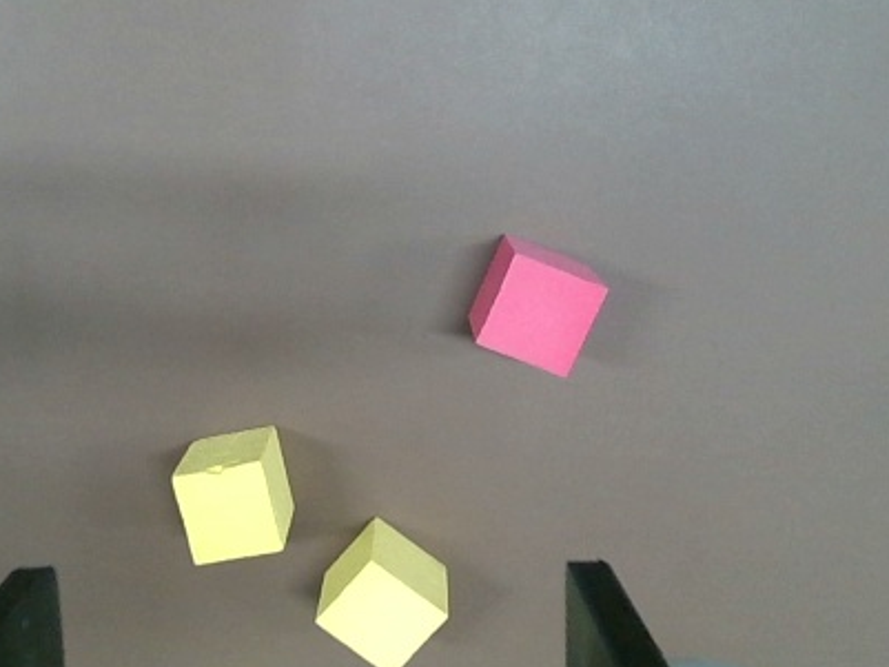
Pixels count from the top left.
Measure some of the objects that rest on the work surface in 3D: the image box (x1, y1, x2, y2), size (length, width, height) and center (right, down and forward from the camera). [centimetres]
- yellow cube: [173, 425, 295, 565], [6.8, 6.5, 6.0], [-13.3, 10.0, 56.4] cm

